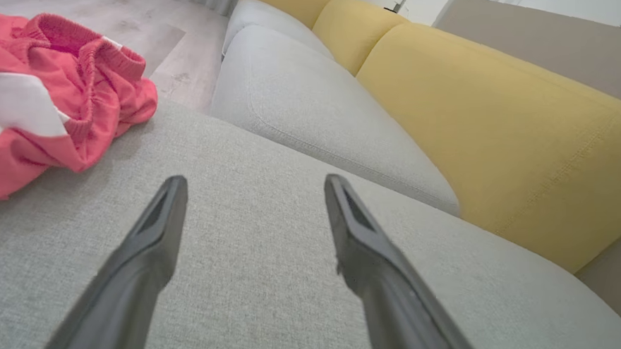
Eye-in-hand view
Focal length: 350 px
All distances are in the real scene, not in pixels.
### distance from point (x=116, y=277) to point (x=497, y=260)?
roughly 54.5 cm

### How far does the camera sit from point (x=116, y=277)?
roughly 6.5 cm

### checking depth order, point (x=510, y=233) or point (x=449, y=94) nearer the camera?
point (x=510, y=233)

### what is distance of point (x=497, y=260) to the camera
roughly 51.4 cm

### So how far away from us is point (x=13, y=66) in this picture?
roughly 16.3 cm

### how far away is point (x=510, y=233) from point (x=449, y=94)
roughly 46.7 cm

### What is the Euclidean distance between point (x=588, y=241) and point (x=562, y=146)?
roughly 25.3 cm

